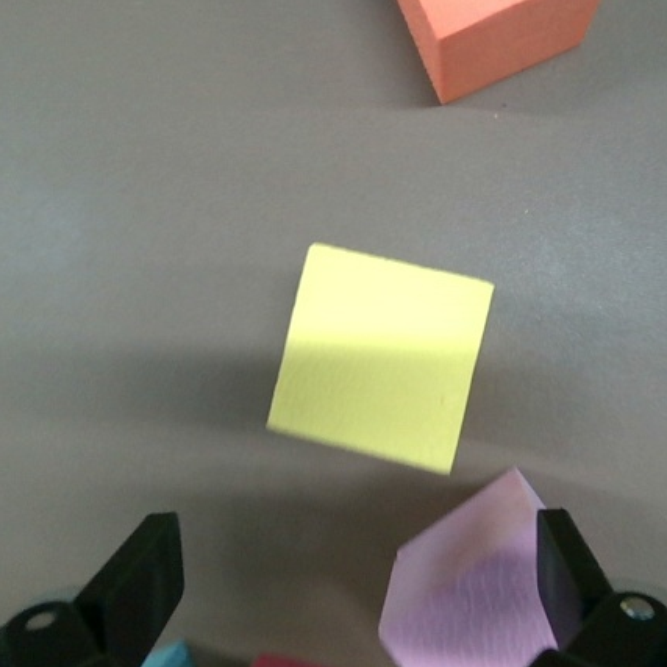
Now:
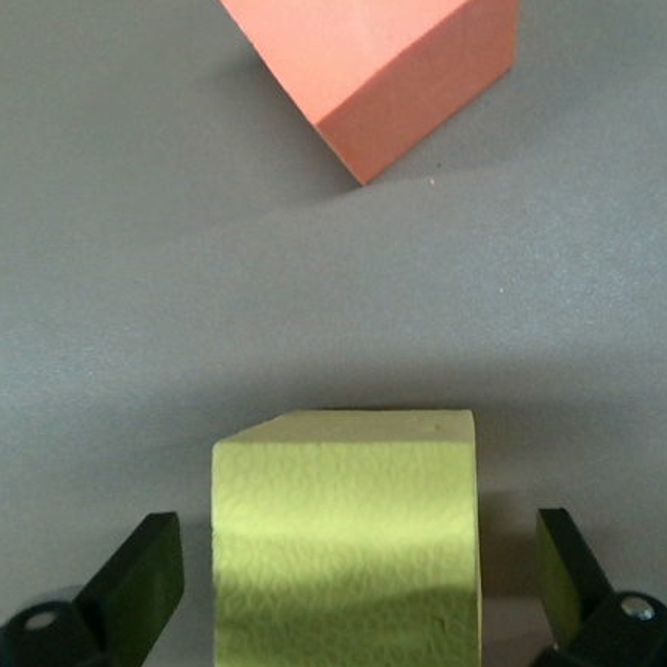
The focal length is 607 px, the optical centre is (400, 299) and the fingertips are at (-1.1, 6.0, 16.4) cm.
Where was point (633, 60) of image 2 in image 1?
out of view
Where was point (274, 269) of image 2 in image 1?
[355, 151]
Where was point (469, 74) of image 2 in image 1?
[548, 39]
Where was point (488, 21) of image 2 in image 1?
[577, 1]
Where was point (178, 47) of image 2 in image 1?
out of view
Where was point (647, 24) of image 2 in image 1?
out of view
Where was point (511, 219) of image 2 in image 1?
[547, 160]
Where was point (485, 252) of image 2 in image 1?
[521, 179]
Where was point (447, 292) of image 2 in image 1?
[485, 202]
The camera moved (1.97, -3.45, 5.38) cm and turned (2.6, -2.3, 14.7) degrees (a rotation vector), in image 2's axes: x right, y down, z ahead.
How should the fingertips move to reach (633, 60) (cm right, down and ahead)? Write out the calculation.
Same point in image 1: out of view, so can't triangulate
Depth by eye ≈ 18.9 cm
Right of the camera = (x − centre x) × depth ÷ focal length = (633 − 400) × 18.9 ÷ 607 = 7.3 cm
Down from the camera = (y − centre y) × depth ÷ focal length = (60 − 299) × 18.9 ÷ 607 = -7.4 cm
Offset = (right, down, depth) − fingertips = (7.3, -7.4, 18.9) − (-1.1, 6.0, 16.4) = (8.4, -13.4, 2.5) cm
Between the fingers? no
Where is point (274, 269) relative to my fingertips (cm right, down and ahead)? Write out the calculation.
Same point in image 1: (355, 151)
Lens distortion: small
With the camera's turn undone = (355, 151) rotated by (-2.6, 2.3, -14.7) degrees = (347, 193)
Disparity in y = 193 − 269 = -76 px
Pixels from centre = 193 − 299 = -106 px
Depth = (focal length × move down − pixels from centre × move ahead) ÷ disparity = (607 × (-3.45) − (-106) × 5.38) ÷ (-76) = (-2094.15 − (-570.28)) ÷ (-76) = -1523.87 ÷ (-76) = 20.1 cm
Right of the camera = (x − centre x) × depth ÷ focal length = (274 − 400) × 20.1 ÷ 607 = -4.2 cm
Down from the camera = (y − centre y) × depth ÷ focal length = (269 − 299) × 20.1 ÷ 607 = -1.0 cm
Offset = (right, down, depth) − fingertips = (-4.2, -1.0, 20.1) − (-1.1, 6.0, 16.4) = (-3.1, -7.0, 3.7) cm
Between the fingers? no
